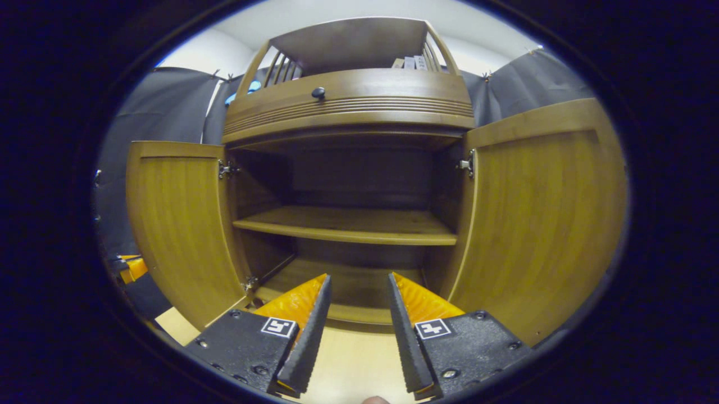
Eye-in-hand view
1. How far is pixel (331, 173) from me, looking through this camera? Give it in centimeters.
64.2 cm
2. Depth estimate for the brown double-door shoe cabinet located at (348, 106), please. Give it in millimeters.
270 mm
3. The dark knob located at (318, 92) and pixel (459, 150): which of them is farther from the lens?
Pixel (459, 150)
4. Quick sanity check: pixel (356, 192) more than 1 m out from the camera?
Nope
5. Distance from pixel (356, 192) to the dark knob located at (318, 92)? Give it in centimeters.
42.3 cm
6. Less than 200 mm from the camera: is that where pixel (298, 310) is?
Yep
